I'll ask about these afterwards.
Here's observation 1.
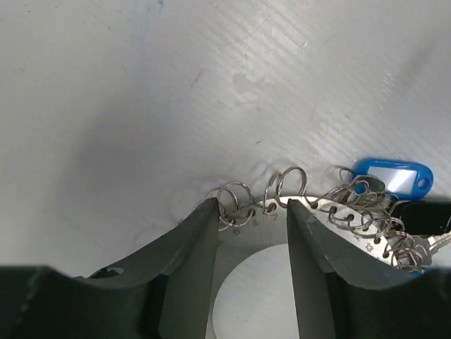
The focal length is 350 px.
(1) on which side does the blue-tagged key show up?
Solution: Right
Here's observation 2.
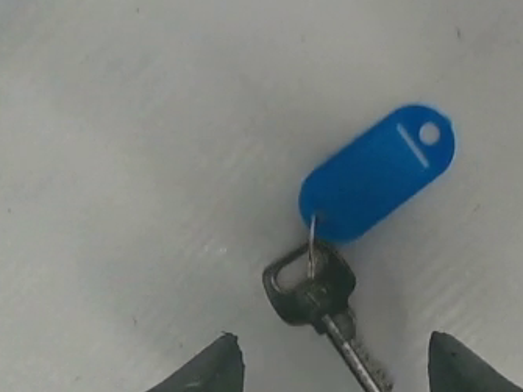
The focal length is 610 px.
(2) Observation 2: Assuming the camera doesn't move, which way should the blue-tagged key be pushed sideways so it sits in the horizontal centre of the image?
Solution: Left
